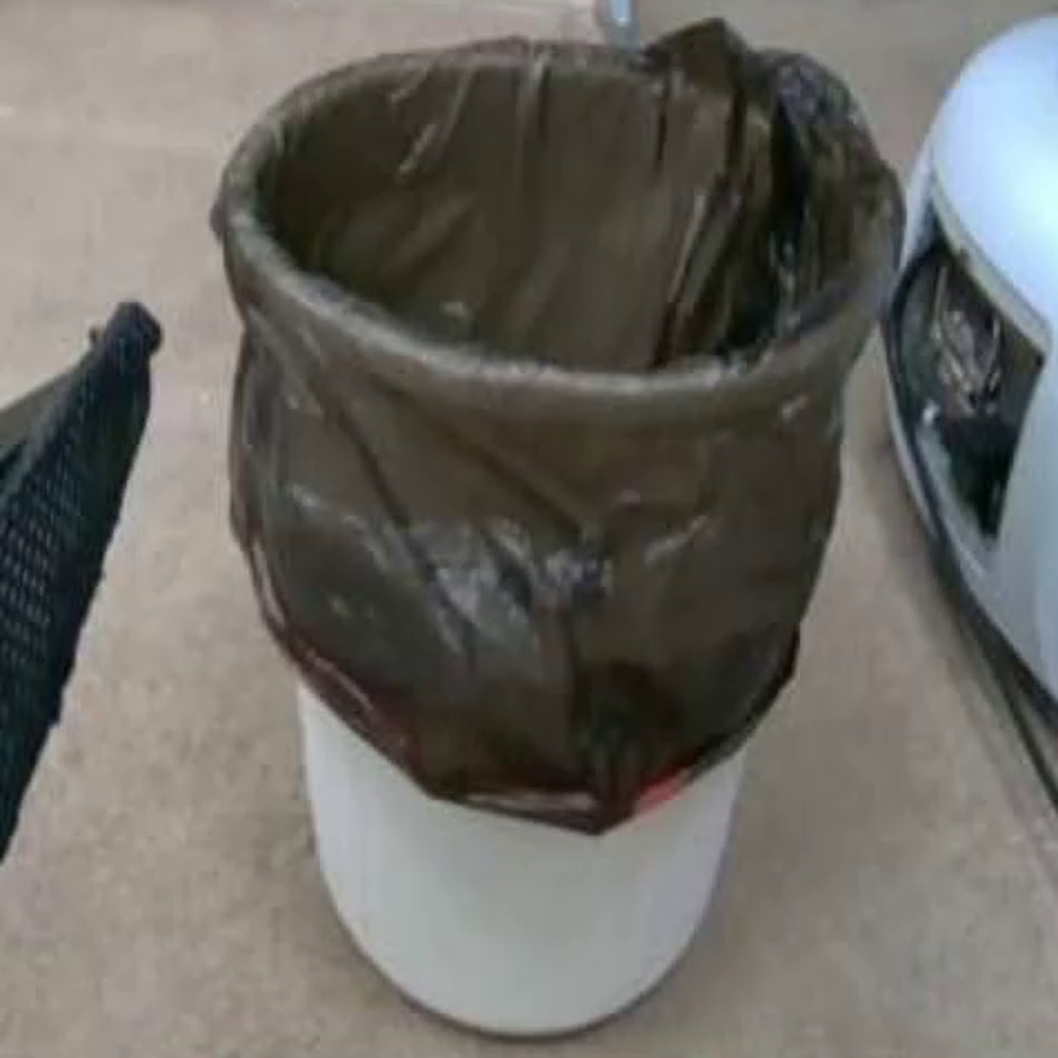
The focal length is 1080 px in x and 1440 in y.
Prompt: Does the trash can at (545,503) fit in 40 centimetres of space side to side?
Response: yep

Prompt: Could you estimate how far the trash can at (545,503) is from the camera? (Unit: cm) Don't use digits.
Response: thirty-three centimetres

